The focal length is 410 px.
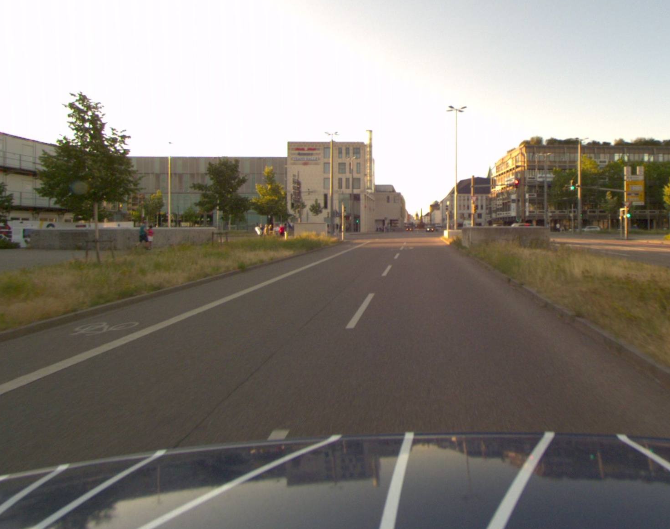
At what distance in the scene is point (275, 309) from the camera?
28.9 feet

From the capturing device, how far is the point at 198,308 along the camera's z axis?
932 cm

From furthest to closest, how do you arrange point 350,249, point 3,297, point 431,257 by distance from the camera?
point 350,249
point 431,257
point 3,297

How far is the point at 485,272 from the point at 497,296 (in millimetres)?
3997

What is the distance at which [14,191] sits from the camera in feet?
120

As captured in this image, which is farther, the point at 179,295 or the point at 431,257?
the point at 431,257

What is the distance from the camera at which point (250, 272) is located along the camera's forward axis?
15.4 m

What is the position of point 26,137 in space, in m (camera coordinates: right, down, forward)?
(-23.82, -10.30, 37.34)

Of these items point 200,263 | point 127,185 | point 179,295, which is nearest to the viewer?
point 179,295

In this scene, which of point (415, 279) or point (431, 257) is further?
point (431, 257)

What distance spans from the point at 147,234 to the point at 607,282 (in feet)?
84.7

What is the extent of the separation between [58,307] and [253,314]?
3.46 metres

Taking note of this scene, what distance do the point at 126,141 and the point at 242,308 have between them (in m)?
10.4

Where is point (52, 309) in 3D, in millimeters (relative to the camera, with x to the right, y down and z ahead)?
(-4824, 744, 8507)

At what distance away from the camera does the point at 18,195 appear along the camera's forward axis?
122ft

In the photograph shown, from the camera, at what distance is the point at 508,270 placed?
10.2 meters

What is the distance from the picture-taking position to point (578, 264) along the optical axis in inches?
420

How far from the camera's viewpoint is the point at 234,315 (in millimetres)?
8470

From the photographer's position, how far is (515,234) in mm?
18021

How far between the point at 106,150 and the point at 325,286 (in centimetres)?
983

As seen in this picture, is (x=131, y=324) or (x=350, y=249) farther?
(x=350, y=249)

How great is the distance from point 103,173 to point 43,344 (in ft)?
33.4

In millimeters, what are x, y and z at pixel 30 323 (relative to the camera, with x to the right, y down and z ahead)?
(-4781, 896, 7906)
